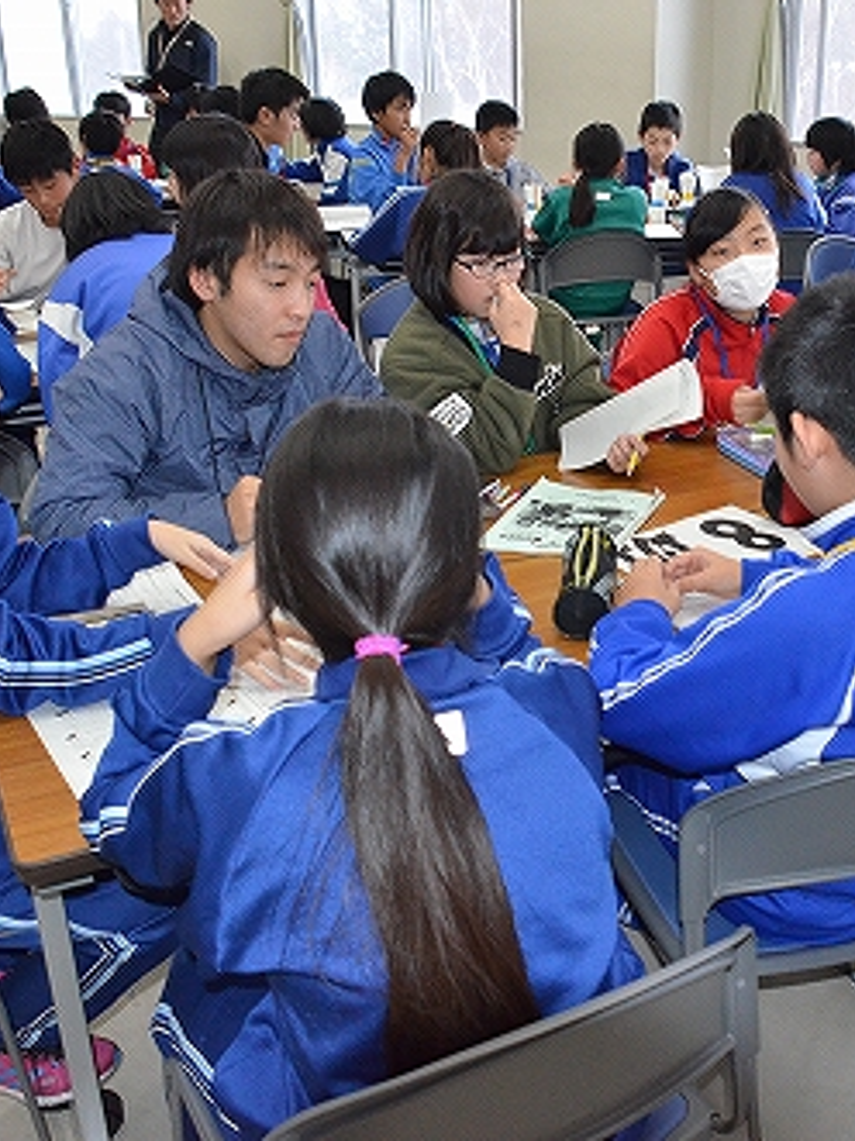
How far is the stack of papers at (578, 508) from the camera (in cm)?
195.3
